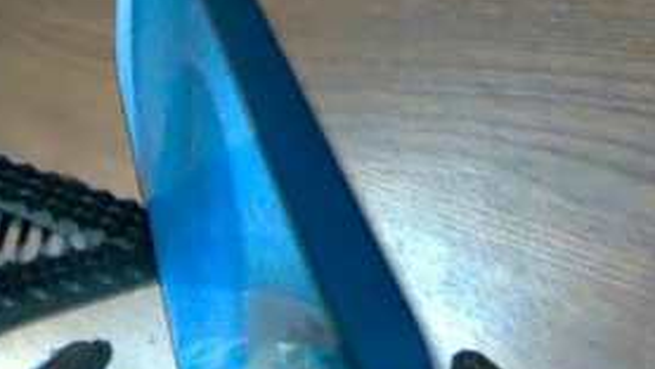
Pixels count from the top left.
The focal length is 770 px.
pixel (x=537, y=242) camera distance (centimeters):
23.6
pixel (x=445, y=76) or pixel (x=81, y=136) in front:
pixel (x=445, y=76)
depth of pixel (x=209, y=299) (centimeters):
11.9
pixel (x=535, y=266) z distance from camera (centimeters):
23.8
pixel (x=452, y=86) z distance from camera (centimeters):
24.5
depth to pixel (x=450, y=190) (centimeters):
25.5
